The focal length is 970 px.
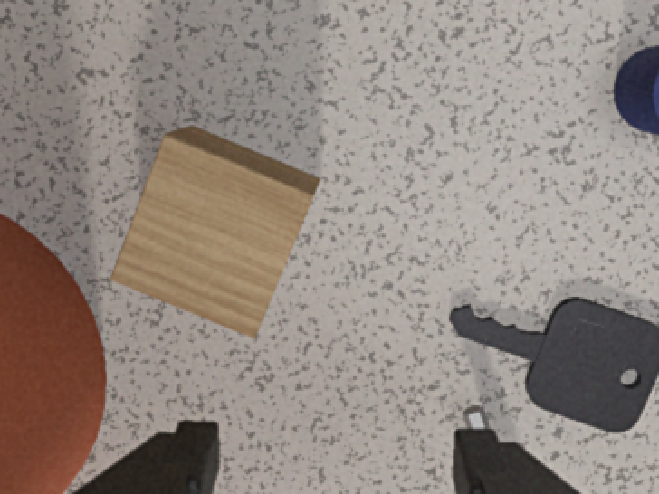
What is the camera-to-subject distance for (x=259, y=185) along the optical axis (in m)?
0.17

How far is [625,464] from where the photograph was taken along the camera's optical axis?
20.1 centimetres

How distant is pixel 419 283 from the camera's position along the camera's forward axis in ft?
0.64

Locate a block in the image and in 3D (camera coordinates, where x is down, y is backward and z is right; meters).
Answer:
(214, 228), at (-0.003, -0.167, -0.020)

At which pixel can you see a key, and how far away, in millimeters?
[580,361], 194 millimeters

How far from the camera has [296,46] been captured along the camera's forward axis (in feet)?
0.62

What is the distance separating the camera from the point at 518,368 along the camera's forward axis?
0.20 metres

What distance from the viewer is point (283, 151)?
19.2cm

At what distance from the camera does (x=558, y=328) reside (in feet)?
0.63

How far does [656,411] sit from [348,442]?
0.06 metres

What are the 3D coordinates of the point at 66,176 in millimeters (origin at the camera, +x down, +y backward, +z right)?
(-14, -195, -53)

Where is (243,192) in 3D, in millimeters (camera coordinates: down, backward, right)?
(-9, -166, -15)

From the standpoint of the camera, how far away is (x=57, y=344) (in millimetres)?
176
